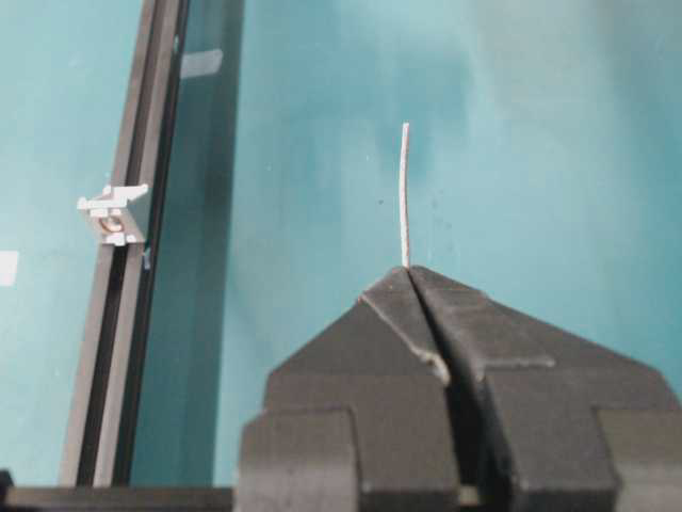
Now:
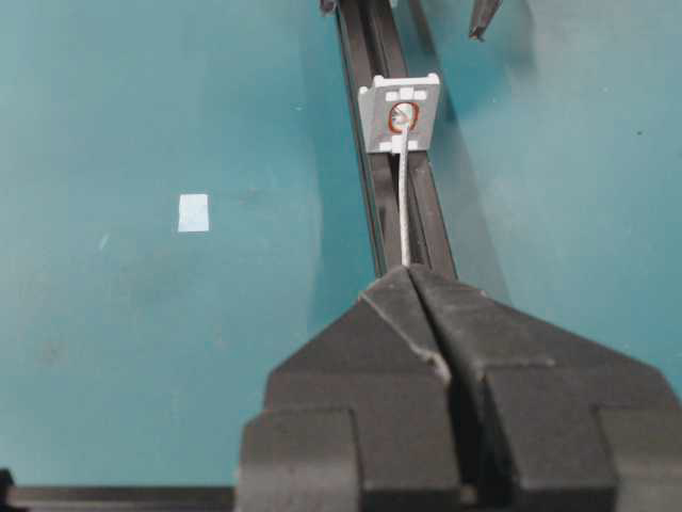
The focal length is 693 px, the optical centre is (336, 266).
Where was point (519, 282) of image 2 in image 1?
[233, 337]
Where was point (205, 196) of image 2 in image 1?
[16, 254]
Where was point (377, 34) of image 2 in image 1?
[147, 128]
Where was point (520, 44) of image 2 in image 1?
[311, 111]
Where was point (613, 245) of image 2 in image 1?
[319, 307]
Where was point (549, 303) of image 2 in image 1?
[250, 356]
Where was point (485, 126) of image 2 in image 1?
[254, 193]
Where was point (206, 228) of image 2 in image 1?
[11, 284]
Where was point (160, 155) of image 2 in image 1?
out of view
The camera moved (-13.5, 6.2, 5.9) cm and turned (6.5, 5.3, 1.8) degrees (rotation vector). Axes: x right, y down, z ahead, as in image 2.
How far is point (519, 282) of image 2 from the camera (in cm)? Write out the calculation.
In image 1: (233, 337)
Lens distortion: small
With the camera's turn undone = (233, 337) rotated by (-6.5, -5.3, -1.8) degrees = (167, 424)
Parallax in x = 167 - 519 = -352 px
Pixels from centre = 167 - 336 = -169 px
Depth = (focal length * move right - pixels from centre * move ahead) / parallax = (693 * (-13.5) - (-169) * 5.9) / (-352) = (-9355.5 - (-997.1)) / (-352) = -8358.4 / (-352) = 23.7 cm
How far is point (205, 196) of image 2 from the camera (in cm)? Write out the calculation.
In image 1: (16, 254)
Lens distortion: small
With the camera's turn undone = (16, 254) rotated by (-6.5, -5.3, -1.8) degrees = (-67, 346)
Parallax in x = -67 - 205 = -272 px
Pixels from centre = -67 - 336 = -403 px
Depth = (focal length * move right - pixels from centre * move ahead) / parallax = (693 * (-13.5) - (-403) * 5.9) / (-272) = (-9355.5 - (-2377.7)) / (-272) = -6977.8 / (-272) = 25.7 cm
